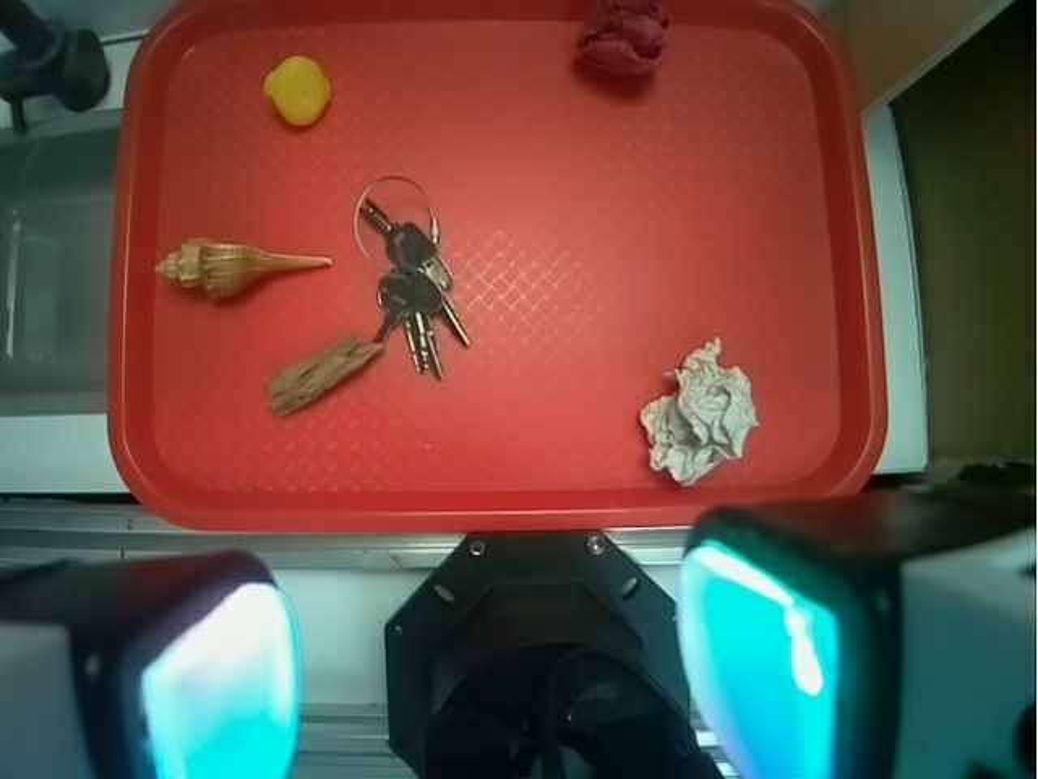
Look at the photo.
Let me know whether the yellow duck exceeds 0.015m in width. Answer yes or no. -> Yes
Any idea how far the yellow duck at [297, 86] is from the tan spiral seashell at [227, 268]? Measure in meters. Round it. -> 0.10
